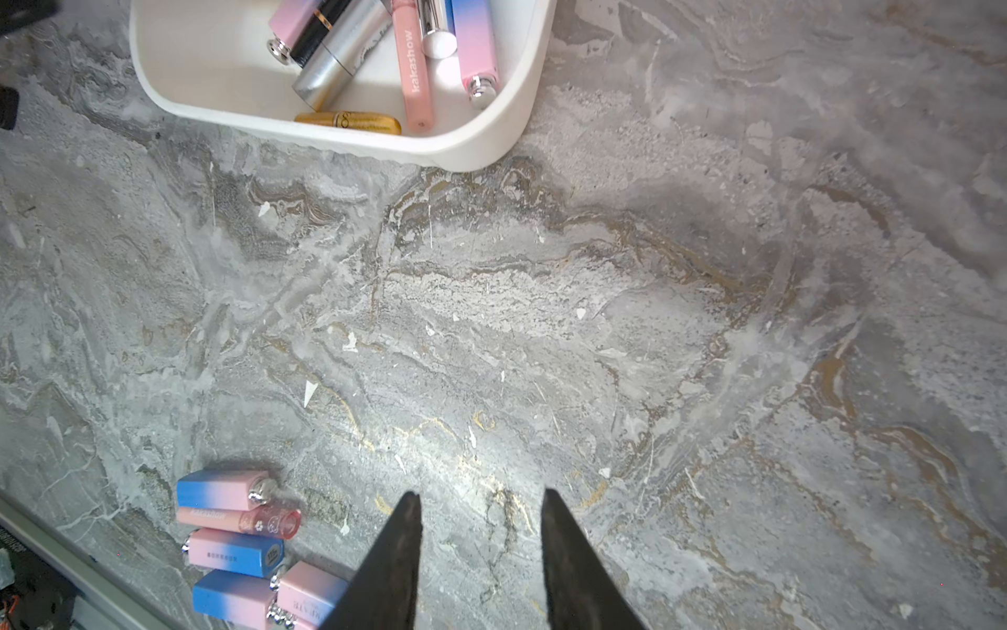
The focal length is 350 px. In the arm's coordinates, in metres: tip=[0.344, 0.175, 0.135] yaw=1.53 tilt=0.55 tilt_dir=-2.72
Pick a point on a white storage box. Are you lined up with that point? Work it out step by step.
White storage box: at (211, 75)
Where the gripper would land: (539, 405)
Gap right in the image ≈ -0.213 m
Gap up in the image ≈ 0.199 m
Image right, in the arm's axes = (cos(yaw), sin(yaw)) = (cos(1.53), sin(1.53)) = (0.041, 0.999)
Image up, in the arm's axes = (-sin(yaw), cos(yaw)) = (-0.999, 0.041)
Move = gap right × image right + gap up × image up = -0.213 × (0.041, 0.999) + 0.199 × (-0.999, 0.041) = (-0.208, -0.205) m
Target = tip + move = (0.344, 0.175) + (-0.208, -0.205) = (0.136, -0.030) m
Distance to move = √((-0.208)² + (-0.205)²) = 0.292 m
Lined up (within 0.02 m)? 0.292 ≥ 0.02, so no
